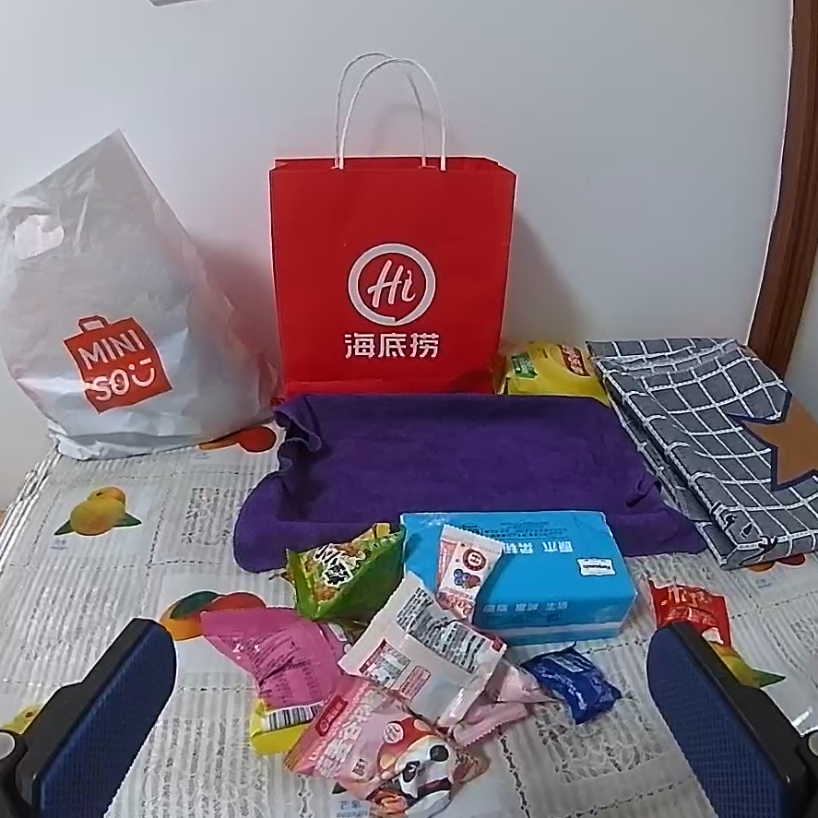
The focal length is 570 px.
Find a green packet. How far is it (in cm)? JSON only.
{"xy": [345, 574], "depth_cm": 32.9}
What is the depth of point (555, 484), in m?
0.525
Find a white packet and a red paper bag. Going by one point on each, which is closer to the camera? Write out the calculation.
White packet: pixel (423, 653), depth ≈ 29.4 cm
Red paper bag: pixel (391, 279), depth ≈ 52.6 cm
Comparison: 29.4 < 52.6
Closer: white packet
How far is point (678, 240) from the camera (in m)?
0.661
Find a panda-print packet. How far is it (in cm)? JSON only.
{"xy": [396, 759], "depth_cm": 26.5}
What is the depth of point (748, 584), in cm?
42.4
